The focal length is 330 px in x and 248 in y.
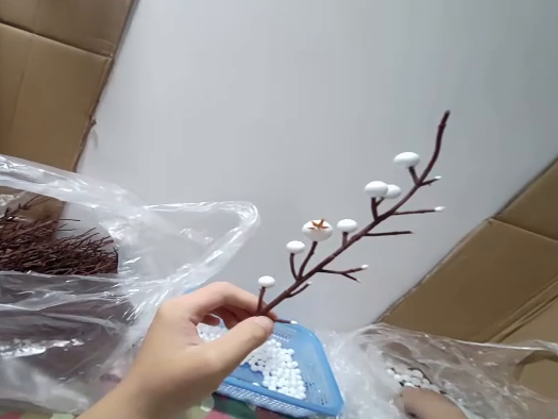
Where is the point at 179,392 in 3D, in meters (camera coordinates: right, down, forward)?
(-0.051, 0.126, 0.158)

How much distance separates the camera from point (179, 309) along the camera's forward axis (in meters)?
0.189

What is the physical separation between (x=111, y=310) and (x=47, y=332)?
0.185ft

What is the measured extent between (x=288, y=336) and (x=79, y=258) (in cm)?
41.1

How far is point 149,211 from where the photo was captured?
15.22 inches

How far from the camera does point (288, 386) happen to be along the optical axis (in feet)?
1.620

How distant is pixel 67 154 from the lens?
0.438 metres

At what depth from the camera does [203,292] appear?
0.662 feet

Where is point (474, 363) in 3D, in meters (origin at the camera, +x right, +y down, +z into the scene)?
(0.288, 0.319, 0.595)

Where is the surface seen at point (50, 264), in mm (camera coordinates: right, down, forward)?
(-299, 97, 373)

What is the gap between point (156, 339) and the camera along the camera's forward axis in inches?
6.98

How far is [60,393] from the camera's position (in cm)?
23.7

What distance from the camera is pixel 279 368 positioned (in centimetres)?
52.3

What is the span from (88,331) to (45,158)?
36.0 centimetres

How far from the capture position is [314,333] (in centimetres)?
59.4
